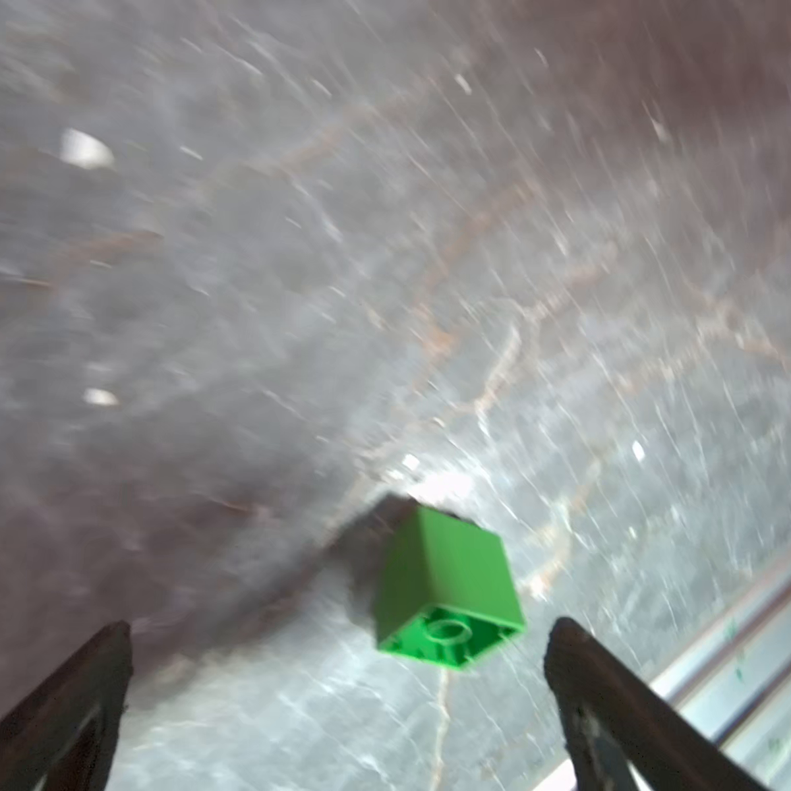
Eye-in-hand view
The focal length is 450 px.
How far do the arm's fingertips sit from the green brick? No need to be exact. Answer: 37 millimetres
